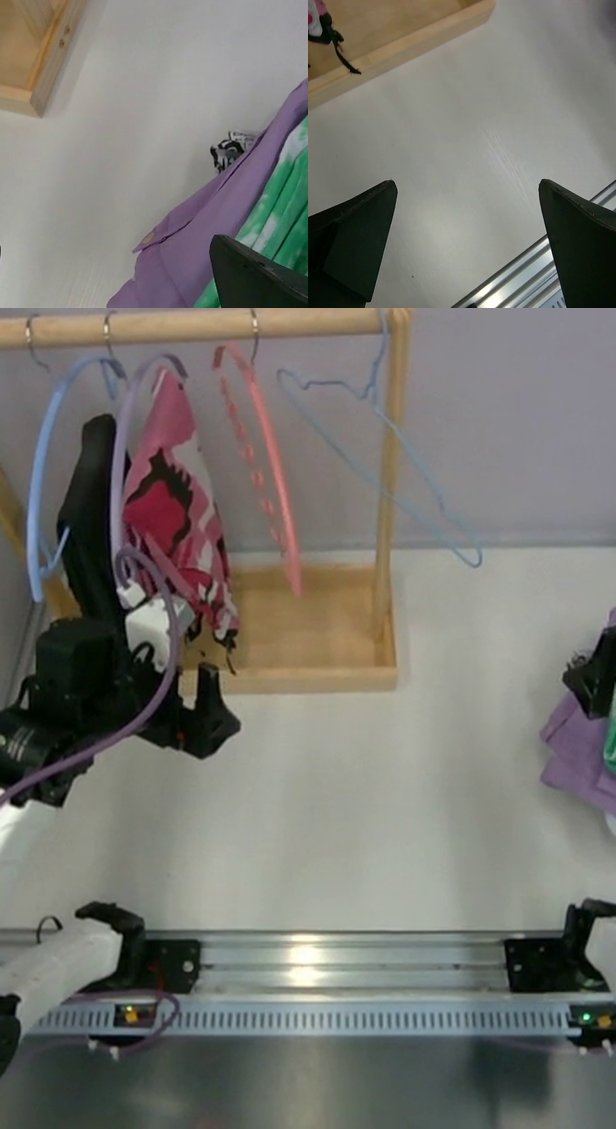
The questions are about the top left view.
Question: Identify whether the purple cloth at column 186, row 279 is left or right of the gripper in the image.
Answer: right

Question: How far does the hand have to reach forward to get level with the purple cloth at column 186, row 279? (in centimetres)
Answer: 5.6

